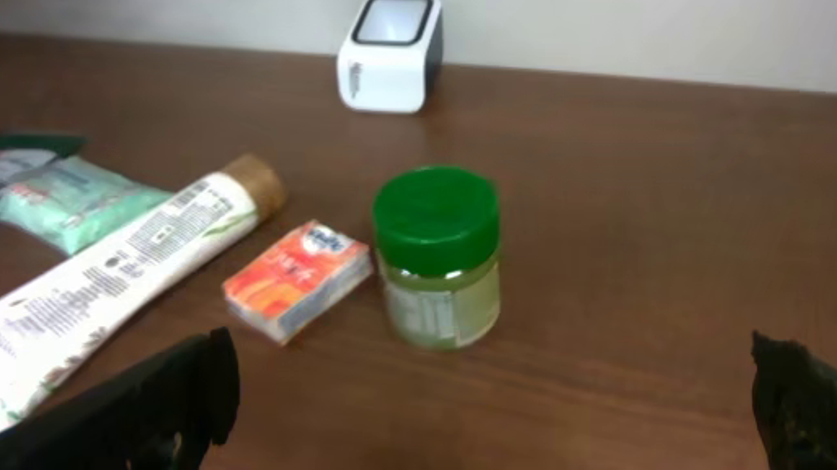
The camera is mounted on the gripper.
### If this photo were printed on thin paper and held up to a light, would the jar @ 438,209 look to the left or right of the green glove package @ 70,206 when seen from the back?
left

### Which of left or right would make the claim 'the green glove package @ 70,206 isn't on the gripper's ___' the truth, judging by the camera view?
right

